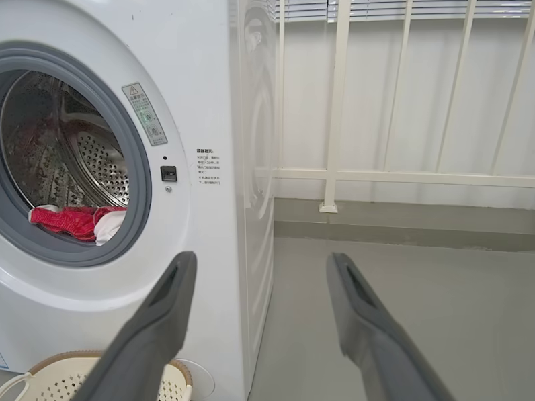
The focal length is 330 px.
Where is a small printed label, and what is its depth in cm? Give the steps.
Position in the image: (133, 91)
Opposite edges: (130, 85), (161, 144)
Size in pixels = sqrt((161 - 130)^2 + (144 - 85)^2) = 67 px
True size ≈ 8.0 cm
Depth = focal length * true size / size in pixels = 330 * 8.0 / 67 = 39.4 cm
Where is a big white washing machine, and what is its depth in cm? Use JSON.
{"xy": [1, 52], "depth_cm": 41.5}
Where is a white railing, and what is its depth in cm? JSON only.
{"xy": [443, 179], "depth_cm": 116.1}
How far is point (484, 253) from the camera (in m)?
1.083
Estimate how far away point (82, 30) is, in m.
0.387
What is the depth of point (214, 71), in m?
0.365
